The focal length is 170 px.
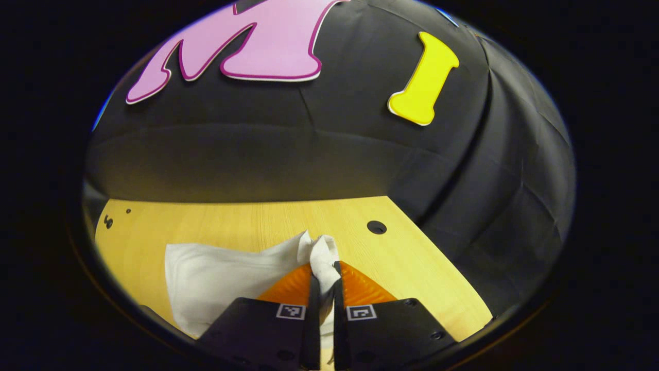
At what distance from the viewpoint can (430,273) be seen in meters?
0.274

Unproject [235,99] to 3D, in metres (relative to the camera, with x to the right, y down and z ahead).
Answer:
(-0.138, -0.147, 0.180)

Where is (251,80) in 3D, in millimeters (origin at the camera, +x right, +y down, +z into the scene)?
(-109, -172, 165)

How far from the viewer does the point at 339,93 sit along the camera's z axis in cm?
22.4

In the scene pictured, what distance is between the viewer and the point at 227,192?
0.326 m

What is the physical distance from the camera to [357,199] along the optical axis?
492mm

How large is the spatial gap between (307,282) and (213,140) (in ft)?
0.897

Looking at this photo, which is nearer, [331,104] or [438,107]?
[331,104]

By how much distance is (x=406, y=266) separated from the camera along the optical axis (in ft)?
0.957

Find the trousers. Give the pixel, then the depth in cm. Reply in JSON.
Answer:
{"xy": [216, 278], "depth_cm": 15.5}

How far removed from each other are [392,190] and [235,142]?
0.448 meters

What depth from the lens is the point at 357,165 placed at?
1.203 feet

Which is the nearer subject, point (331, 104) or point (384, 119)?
point (331, 104)

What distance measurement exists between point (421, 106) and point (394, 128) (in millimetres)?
94

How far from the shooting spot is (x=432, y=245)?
0.371 m

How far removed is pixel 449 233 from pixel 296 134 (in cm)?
68.4

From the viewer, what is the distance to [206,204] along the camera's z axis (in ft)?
1.178

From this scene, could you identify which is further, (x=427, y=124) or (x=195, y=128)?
(x=427, y=124)
